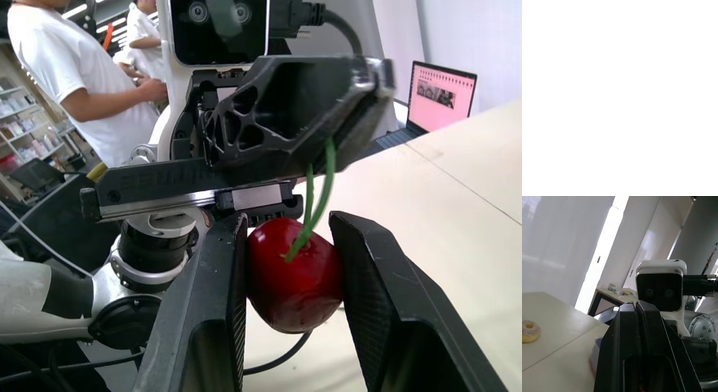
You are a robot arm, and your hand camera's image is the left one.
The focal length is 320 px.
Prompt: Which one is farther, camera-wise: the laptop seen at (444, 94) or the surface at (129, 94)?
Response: the surface at (129, 94)

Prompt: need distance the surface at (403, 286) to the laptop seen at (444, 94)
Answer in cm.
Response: Close to 95.4 centimetres.

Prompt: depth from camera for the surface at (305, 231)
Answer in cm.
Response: I'd estimate 8.2 centimetres.

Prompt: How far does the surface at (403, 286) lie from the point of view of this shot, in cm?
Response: 6.2 centimetres.

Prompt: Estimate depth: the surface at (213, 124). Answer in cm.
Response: The surface at (213, 124) sits about 9.5 centimetres away.

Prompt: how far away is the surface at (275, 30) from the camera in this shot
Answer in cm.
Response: It's about 14.1 centimetres away.

